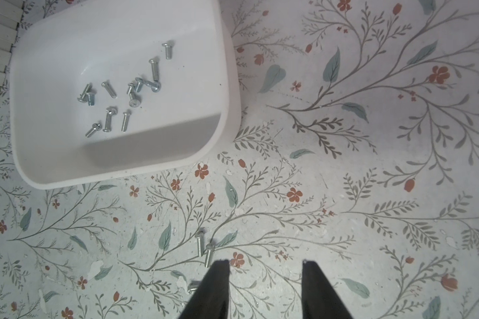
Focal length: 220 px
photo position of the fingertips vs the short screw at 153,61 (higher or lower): Lower.
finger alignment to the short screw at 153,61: 13.3 cm left; 5.7 cm up.
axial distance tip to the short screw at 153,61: 21.4 cm.
